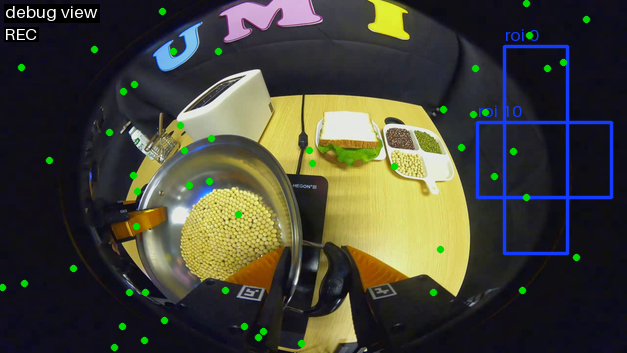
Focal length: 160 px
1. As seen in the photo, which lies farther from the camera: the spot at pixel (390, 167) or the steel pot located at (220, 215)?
The spot at pixel (390, 167)
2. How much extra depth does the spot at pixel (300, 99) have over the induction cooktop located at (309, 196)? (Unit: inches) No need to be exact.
7 in
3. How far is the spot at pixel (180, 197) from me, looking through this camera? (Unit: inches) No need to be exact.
7 in
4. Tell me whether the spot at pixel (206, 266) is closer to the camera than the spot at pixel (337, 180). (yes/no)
Yes
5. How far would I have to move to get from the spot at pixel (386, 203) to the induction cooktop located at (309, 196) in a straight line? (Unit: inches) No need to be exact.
5 in
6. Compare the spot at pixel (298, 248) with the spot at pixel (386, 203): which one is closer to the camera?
The spot at pixel (298, 248)
